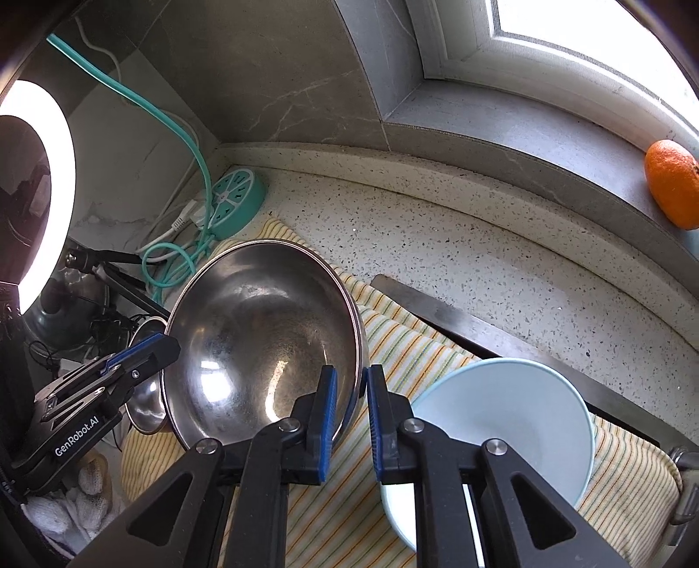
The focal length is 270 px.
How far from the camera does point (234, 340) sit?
180 millimetres

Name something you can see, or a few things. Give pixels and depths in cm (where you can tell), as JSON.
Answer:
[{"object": "large steel bowl", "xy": [261, 331], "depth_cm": 17.8}, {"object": "light blue bowl", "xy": [516, 406], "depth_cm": 11.4}, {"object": "yellow striped cloth", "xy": [406, 349], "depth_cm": 18.4}, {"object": "smaller steel bowl", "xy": [146, 406], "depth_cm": 20.0}, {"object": "ring light", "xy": [47, 174]}]

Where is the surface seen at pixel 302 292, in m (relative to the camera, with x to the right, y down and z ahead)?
(-0.029, -0.007, 0.164)

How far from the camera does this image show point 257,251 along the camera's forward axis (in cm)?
16.5

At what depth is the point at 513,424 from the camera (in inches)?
4.57

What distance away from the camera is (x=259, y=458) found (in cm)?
6.2

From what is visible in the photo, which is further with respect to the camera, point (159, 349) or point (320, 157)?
point (320, 157)

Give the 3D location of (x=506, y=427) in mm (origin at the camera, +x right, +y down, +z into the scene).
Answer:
(85, 68, 118)

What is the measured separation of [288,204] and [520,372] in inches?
12.42

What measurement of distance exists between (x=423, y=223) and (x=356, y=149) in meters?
0.108

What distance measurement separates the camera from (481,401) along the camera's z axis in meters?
0.120

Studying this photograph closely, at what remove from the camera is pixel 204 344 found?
0.579ft

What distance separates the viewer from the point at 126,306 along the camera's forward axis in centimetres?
40.3

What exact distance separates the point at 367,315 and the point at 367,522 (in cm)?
15.7

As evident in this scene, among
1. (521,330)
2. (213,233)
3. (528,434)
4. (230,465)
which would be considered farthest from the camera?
(213,233)

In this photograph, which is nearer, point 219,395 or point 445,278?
point 219,395

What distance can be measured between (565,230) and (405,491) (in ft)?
0.734

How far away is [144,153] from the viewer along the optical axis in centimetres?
29.0
